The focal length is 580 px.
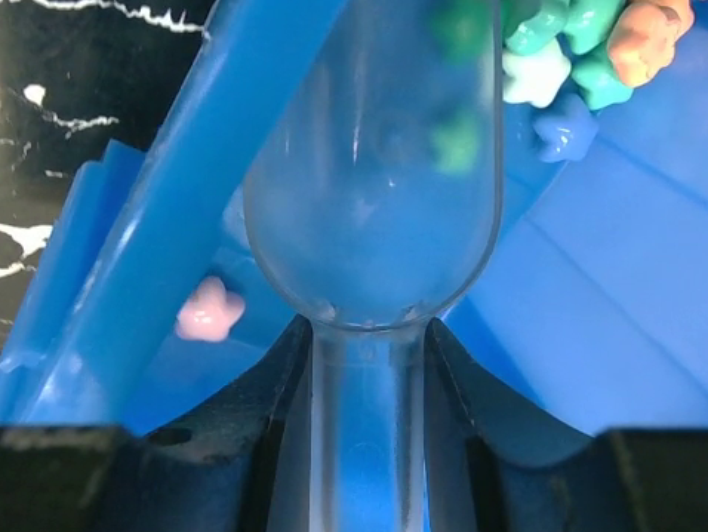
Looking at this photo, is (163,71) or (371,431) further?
(163,71)

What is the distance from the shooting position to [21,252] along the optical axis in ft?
0.67

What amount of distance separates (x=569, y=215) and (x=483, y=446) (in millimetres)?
146

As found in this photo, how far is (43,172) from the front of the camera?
18.7 centimetres

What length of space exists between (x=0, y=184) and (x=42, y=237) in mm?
25

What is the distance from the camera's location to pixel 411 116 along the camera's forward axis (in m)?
0.12

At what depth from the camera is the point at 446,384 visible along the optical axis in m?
0.10

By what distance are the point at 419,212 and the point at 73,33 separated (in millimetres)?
112

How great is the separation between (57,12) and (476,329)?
6.55 inches

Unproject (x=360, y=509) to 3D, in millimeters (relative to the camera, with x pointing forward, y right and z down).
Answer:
(126, 2, 52)

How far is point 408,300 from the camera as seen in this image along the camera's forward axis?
0.13 m

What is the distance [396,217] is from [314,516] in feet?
0.22

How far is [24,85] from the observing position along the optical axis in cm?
16.5

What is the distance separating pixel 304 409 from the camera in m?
0.11

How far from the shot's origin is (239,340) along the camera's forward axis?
0.20 m

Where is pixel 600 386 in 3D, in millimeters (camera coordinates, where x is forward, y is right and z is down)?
(167, 72, 35)

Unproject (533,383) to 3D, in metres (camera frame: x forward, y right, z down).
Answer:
(0.187, 0.058, 0.038)

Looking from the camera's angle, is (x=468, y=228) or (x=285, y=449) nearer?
(x=285, y=449)

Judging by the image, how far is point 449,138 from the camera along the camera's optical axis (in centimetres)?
12.2

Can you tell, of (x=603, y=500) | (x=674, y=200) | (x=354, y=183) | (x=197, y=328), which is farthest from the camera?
(x=197, y=328)

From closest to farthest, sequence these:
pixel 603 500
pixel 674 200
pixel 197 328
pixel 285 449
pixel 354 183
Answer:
pixel 603 500 < pixel 285 449 < pixel 354 183 < pixel 674 200 < pixel 197 328

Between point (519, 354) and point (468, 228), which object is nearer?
point (468, 228)

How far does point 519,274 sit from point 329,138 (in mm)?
113
